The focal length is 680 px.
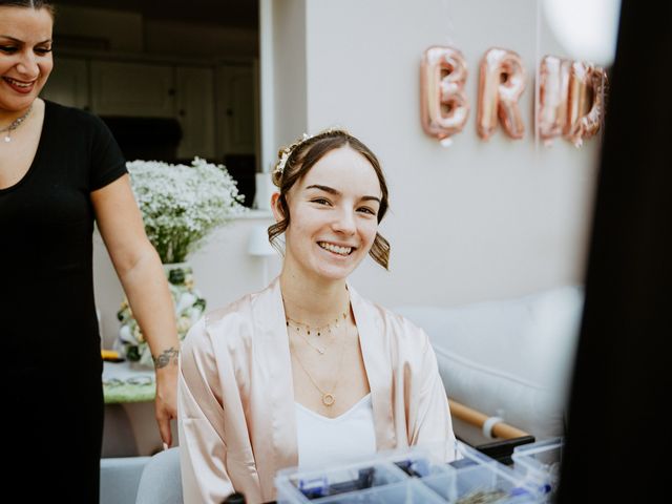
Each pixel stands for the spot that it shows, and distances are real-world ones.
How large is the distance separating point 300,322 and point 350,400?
18 centimetres

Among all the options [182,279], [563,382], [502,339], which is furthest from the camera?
[502,339]

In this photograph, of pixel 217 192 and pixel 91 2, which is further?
pixel 91 2

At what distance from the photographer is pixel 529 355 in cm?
269

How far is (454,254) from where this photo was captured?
3.27 metres

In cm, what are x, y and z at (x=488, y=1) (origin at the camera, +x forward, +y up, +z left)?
(319, 118, -72)

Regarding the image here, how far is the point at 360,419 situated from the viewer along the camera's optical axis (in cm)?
128

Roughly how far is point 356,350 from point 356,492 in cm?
60

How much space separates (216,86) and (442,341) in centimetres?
357

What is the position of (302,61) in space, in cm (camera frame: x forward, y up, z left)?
(283, 80, 14)

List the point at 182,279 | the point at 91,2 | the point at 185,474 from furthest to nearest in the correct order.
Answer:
the point at 91,2 > the point at 182,279 > the point at 185,474

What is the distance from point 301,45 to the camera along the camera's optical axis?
9.27 ft

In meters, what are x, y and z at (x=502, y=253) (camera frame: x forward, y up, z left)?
(3.38, -0.01, -0.83)

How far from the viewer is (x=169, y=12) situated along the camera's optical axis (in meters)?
5.25

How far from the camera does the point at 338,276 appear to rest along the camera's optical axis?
1.30m

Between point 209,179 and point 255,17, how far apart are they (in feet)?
11.7

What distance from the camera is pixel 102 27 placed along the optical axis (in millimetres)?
5160

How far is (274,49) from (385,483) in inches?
101

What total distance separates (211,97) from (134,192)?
3.49 m

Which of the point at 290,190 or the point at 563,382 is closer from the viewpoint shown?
the point at 563,382

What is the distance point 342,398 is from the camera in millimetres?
1298

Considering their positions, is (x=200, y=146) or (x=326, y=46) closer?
(x=326, y=46)

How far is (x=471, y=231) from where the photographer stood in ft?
10.8
